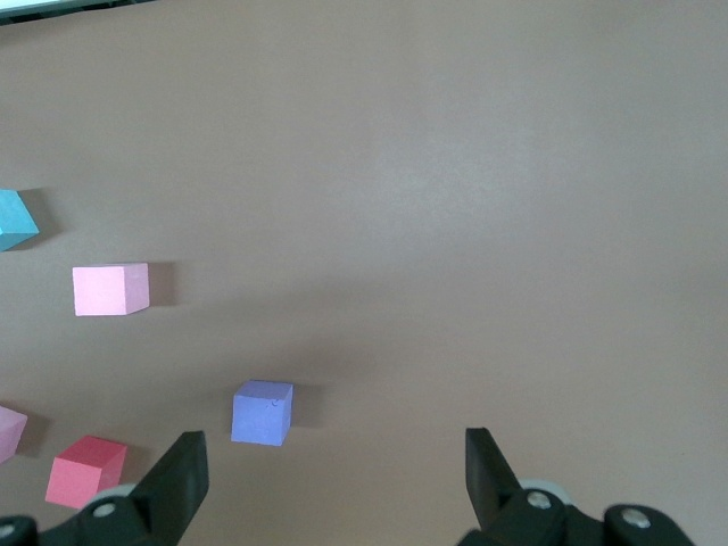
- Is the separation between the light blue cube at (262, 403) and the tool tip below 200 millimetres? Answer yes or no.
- no
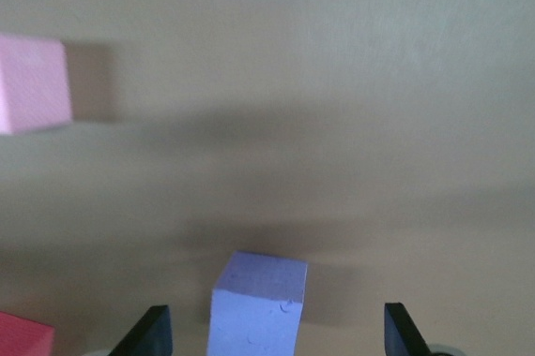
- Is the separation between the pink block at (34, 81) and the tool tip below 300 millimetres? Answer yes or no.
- yes
